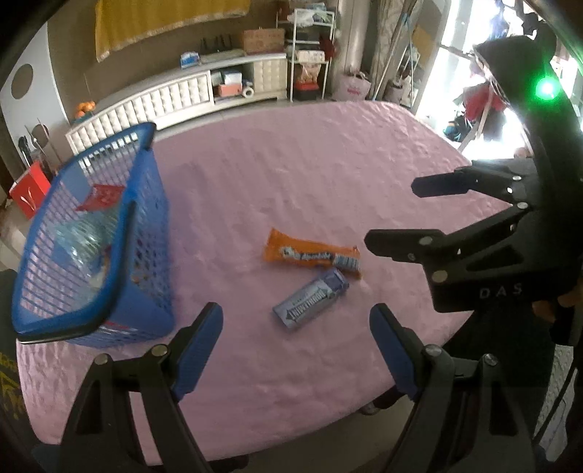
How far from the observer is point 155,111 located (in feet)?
3.578

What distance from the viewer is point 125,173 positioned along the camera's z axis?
0.801ft

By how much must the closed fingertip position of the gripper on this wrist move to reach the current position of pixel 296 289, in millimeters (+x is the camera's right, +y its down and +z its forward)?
(2, 12, 98)

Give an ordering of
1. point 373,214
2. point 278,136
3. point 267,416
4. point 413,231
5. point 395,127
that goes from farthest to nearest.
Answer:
point 395,127 > point 278,136 > point 373,214 > point 267,416 > point 413,231

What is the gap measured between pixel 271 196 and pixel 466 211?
35.0 cm

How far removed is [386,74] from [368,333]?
209.6 cm

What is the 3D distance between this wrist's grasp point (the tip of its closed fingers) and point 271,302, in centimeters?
9.6

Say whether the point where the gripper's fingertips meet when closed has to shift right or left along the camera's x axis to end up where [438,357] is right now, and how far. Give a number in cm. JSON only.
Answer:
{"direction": "right", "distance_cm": 5.4}

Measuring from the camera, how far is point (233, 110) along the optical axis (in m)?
1.396

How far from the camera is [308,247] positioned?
23.8cm

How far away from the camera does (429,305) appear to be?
22.2 centimetres

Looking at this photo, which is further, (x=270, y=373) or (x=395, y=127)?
(x=395, y=127)

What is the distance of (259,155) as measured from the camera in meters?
0.359

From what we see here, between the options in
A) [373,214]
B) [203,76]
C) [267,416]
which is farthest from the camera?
[203,76]

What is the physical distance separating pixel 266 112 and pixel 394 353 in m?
0.539

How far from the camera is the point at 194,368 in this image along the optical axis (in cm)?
7.3

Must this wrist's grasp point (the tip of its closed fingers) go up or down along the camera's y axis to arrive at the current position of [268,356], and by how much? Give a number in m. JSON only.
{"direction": "down", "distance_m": 0.070}

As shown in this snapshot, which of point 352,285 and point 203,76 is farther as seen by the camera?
point 203,76

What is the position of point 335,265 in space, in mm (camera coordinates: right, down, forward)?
(44, 23, 238)

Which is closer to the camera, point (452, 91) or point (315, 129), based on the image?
point (315, 129)

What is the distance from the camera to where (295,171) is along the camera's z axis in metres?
0.337

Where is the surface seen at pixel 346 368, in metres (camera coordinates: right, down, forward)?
(0.049, 0.118, 0.185)

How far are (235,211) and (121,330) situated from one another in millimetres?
201

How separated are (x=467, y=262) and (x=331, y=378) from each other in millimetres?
163

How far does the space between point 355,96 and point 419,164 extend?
1519mm

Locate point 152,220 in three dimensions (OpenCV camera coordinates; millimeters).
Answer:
(-150, -26, 202)

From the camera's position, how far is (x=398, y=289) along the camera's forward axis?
0.766ft
